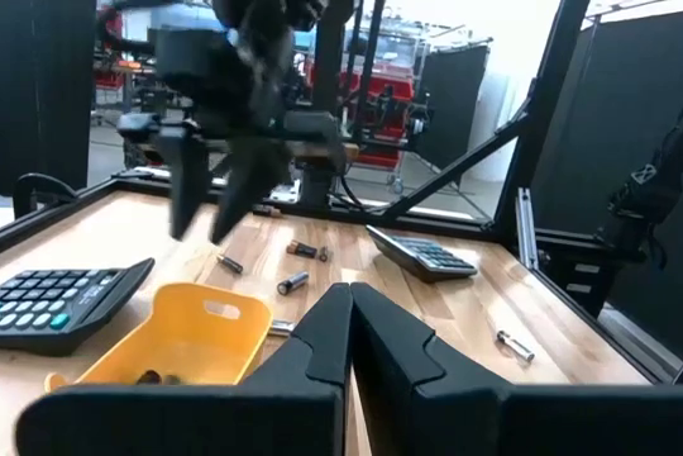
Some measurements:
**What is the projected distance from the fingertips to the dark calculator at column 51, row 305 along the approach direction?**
21.4 cm

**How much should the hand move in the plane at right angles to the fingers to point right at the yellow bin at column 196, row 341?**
11.8 cm to the left; 16.1 cm down

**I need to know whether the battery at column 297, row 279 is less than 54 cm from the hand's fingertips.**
yes

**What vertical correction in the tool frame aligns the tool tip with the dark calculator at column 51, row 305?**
12.6 cm down

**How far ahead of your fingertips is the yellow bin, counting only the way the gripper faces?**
21.3 cm

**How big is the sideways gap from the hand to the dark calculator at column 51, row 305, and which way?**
24.3 cm to the left

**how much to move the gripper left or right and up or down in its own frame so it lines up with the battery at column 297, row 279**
3.5 cm to the left; 17.2 cm down

